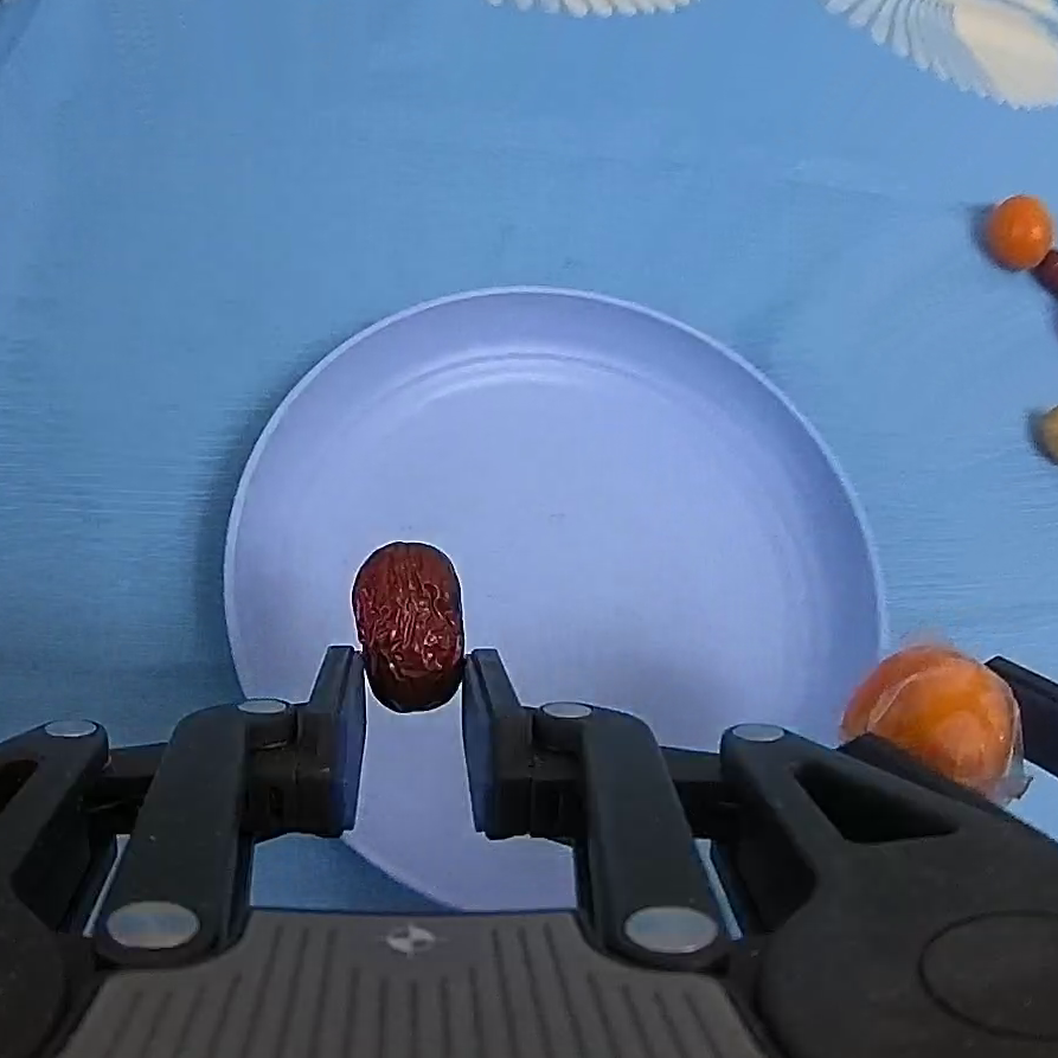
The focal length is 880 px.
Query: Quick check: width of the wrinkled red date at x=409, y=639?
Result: 19 mm
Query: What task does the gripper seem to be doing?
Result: It seems to be moving a wrinkled, dark red date-like fruit onto or off a plate.
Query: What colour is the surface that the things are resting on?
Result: Blue
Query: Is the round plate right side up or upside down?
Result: The plate is right side up.
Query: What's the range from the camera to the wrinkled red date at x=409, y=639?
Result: 150 mm
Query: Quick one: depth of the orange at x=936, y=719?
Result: 146 mm
